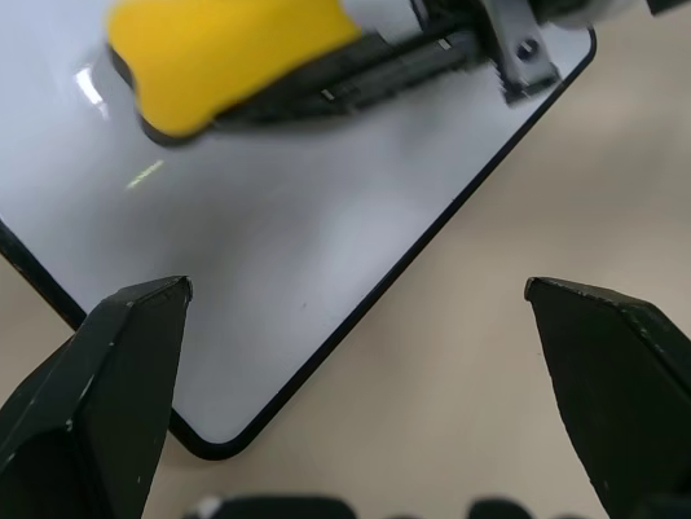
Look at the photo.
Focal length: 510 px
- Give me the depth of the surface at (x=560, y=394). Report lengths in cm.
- 9.4 cm
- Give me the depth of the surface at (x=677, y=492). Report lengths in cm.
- 6.7 cm
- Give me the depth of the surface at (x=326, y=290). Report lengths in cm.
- 18.0 cm
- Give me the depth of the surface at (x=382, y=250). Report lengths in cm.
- 19.5 cm
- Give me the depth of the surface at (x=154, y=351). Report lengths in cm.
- 8.1 cm
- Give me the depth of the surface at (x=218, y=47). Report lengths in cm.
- 13.9 cm
